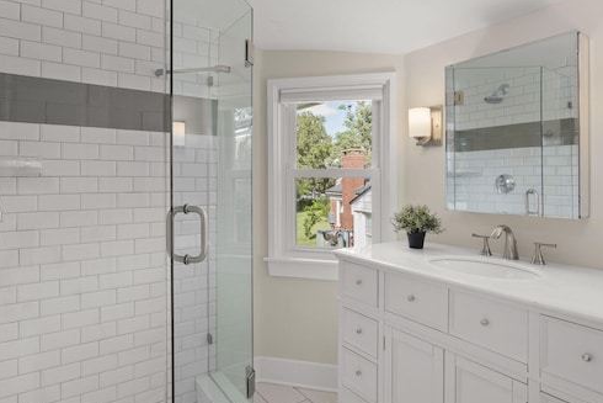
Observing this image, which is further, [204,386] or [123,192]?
[123,192]

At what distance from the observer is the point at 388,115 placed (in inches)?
96.2

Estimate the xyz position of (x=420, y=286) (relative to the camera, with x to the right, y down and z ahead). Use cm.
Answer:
(49, 35, 161)

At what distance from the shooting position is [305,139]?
263 centimetres

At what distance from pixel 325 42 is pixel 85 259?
6.04 ft

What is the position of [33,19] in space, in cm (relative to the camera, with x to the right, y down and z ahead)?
(-129, -88, 178)

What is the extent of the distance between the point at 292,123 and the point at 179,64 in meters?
1.35

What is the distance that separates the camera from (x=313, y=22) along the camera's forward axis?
2.09 m

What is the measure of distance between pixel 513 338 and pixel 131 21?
90.0 inches

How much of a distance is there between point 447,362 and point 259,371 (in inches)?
59.5

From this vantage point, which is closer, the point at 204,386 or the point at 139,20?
the point at 204,386

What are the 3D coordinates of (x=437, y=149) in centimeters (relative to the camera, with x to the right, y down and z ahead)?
(80, -31, 228)

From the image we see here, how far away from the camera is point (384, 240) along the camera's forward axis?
251 centimetres

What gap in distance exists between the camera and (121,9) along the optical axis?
1989mm

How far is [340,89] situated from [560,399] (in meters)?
1.91

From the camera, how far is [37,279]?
185 cm

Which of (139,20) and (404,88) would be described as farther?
(404,88)

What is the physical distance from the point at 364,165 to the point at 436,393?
1.41 metres

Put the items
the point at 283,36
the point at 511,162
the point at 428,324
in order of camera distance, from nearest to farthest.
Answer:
the point at 428,324
the point at 511,162
the point at 283,36

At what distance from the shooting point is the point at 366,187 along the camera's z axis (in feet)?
8.39

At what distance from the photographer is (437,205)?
230cm

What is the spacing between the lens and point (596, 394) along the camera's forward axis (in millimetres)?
1138

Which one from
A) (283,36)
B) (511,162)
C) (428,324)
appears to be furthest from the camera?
(283,36)
